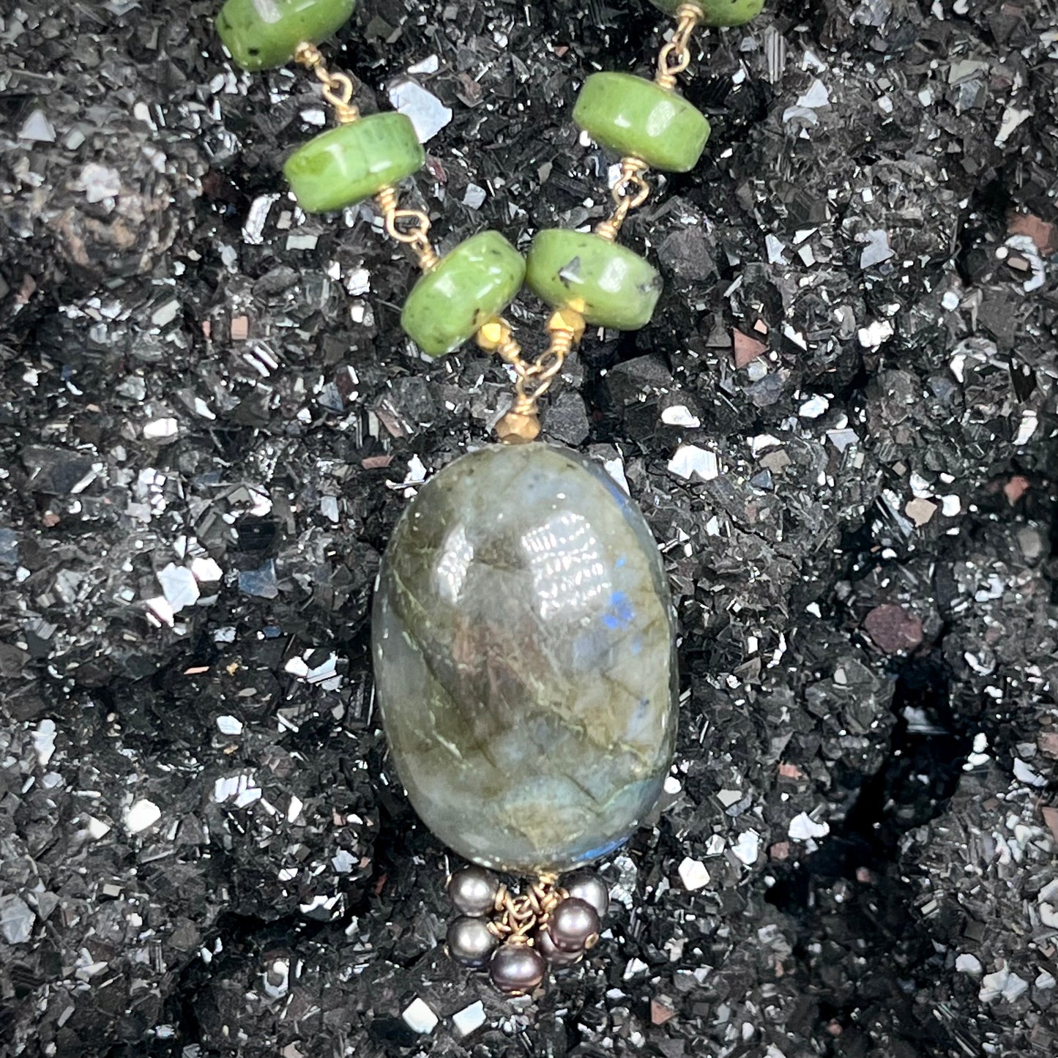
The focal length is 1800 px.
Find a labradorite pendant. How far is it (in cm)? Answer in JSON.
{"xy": [525, 660], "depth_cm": 12.2}
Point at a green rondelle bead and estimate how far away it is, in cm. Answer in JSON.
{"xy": [641, 121], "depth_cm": 12.6}
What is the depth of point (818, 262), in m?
0.131
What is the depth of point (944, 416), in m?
0.134
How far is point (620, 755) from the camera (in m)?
0.124
